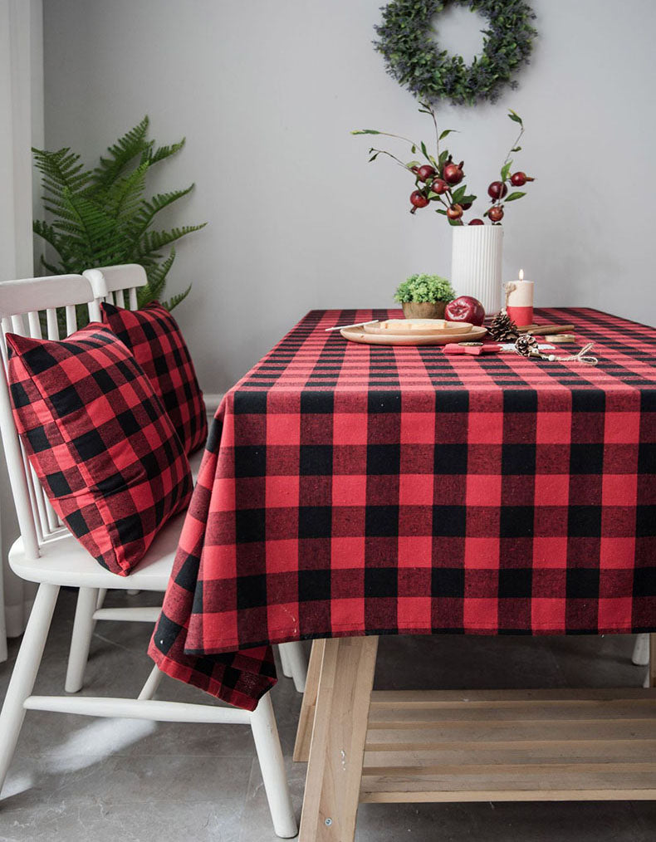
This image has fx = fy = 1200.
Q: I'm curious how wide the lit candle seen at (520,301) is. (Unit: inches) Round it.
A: Roughly 2in.
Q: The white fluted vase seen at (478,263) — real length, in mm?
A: Roughly 213mm.
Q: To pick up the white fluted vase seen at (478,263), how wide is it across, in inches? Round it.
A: Roughly 5in.
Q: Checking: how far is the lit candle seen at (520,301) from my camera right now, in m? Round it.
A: Roughly 2.66m.
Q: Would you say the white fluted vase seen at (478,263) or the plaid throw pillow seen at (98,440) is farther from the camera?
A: The white fluted vase.
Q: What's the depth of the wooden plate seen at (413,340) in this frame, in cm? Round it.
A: Roughly 234cm.
